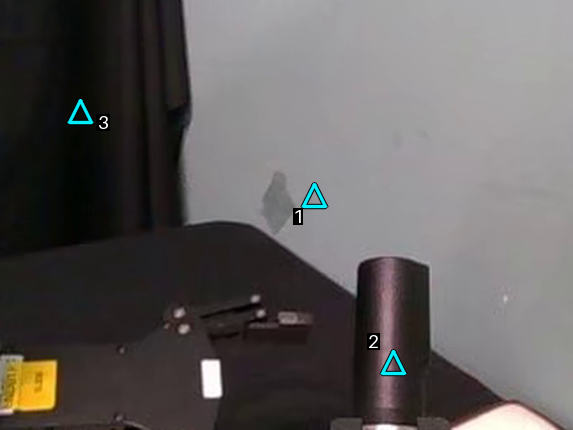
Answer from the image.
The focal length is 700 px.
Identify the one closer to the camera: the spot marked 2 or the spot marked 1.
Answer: Should be the spot marked 2.
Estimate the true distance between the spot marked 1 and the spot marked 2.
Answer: Approximately 53.6cm.
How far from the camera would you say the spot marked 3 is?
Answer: Looks like 89.4cm.
